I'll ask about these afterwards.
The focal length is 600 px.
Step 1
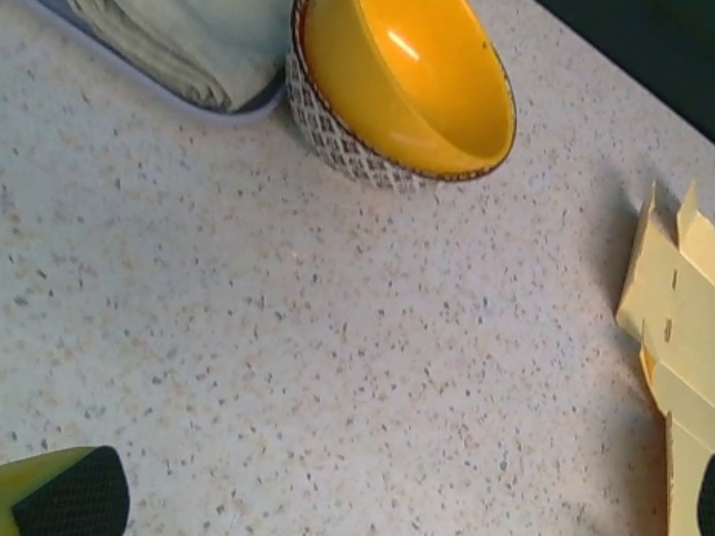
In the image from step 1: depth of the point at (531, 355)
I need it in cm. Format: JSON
{"estimate_cm": 32.2}

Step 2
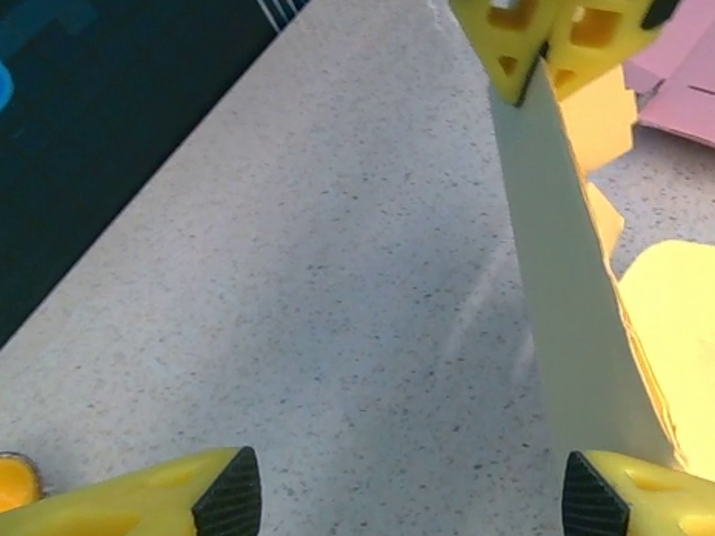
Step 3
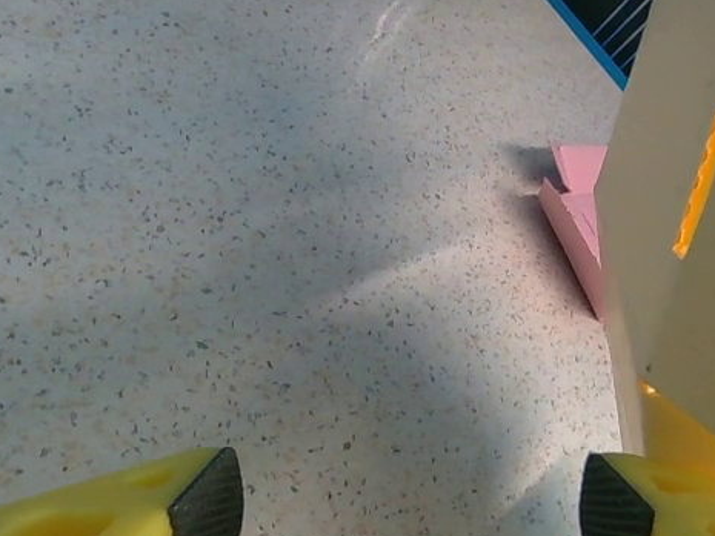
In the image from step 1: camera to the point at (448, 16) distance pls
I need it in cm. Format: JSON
{"estimate_cm": 28.5}

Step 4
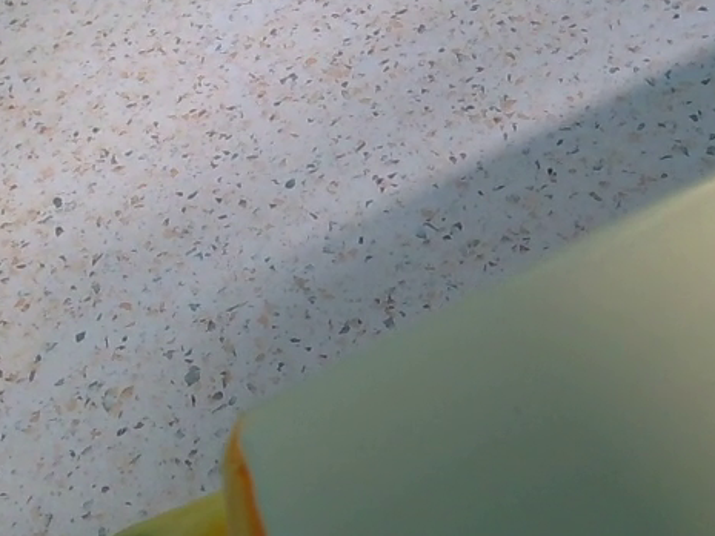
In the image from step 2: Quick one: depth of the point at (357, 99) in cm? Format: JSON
{"estimate_cm": 57.6}

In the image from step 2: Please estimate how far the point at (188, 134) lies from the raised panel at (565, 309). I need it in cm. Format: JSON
{"estimate_cm": 60.1}

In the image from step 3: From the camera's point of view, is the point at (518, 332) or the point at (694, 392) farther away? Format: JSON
{"estimate": "point at (518, 332)"}

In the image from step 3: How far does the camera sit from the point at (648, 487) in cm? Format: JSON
{"estimate_cm": 7.3}

